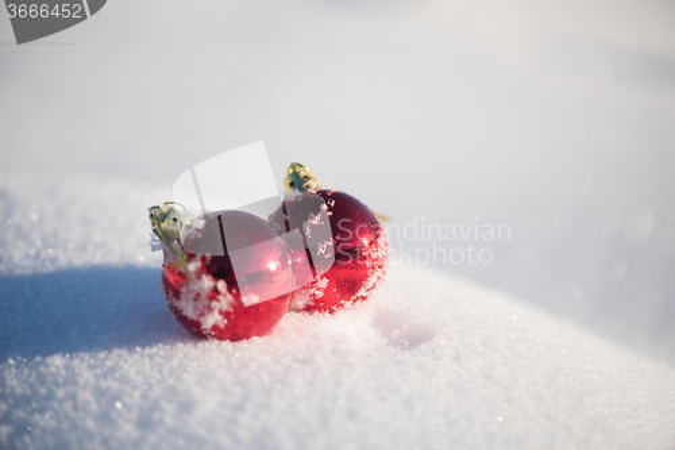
<question>Report the depth value at the red christmas ball at pixel [228, 277]. Round it.</question>
<answer>In this image, the depth of the red christmas ball at pixel [228, 277] is roughly 20 centimetres.</answer>
<question>Is the spot at pixel [138, 241] in front of the spot at pixel [211, 283], as seen from the camera? Answer yes or no.</question>
<answer>no</answer>
<question>Measure how far the spot at pixel [138, 241] and the red christmas ball at pixel [228, 277] are from each other. Round it.</question>
<answer>The spot at pixel [138, 241] and the red christmas ball at pixel [228, 277] sit about 13 centimetres from each other.</answer>
<question>Depth check: is the spot at pixel [101, 242] in front of the spot at pixel [235, 268] from the camera's point of view? Answer yes or no.</question>
<answer>no</answer>
<question>Any idea how far the spot at pixel [211, 283] is from the spot at pixel [101, 242]? Round it.</question>
<answer>The spot at pixel [211, 283] and the spot at pixel [101, 242] are 13 centimetres apart.</answer>
